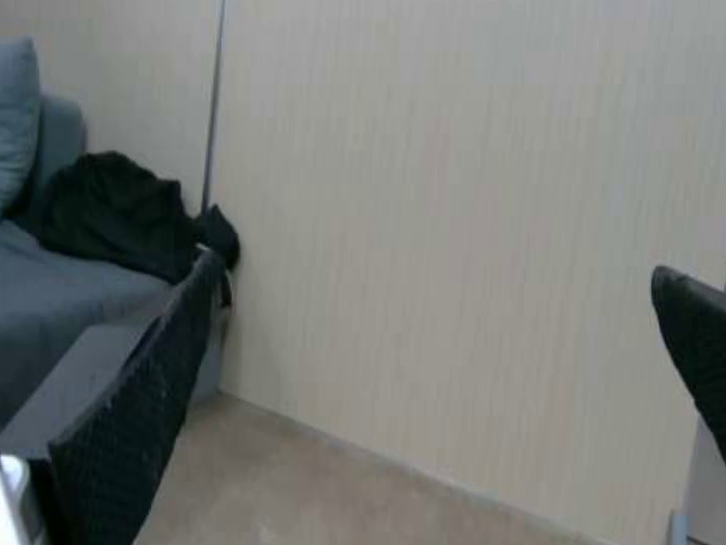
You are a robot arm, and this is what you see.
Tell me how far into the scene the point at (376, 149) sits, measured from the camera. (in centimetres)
126cm
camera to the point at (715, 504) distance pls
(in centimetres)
139cm
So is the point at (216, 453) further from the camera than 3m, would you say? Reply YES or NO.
NO
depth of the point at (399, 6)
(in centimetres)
123cm
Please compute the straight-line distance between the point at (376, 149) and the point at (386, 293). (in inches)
11in
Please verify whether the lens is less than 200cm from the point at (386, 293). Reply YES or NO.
YES
